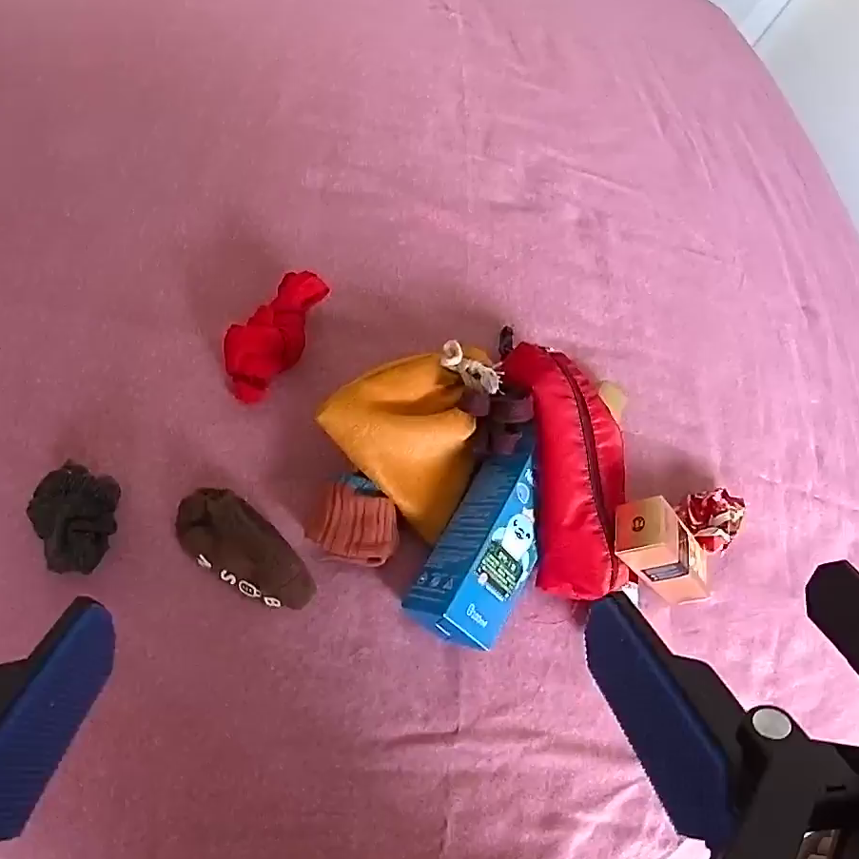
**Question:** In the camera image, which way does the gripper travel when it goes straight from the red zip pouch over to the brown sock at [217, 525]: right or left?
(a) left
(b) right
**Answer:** a

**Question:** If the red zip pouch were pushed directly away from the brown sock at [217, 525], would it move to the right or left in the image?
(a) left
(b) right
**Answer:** b

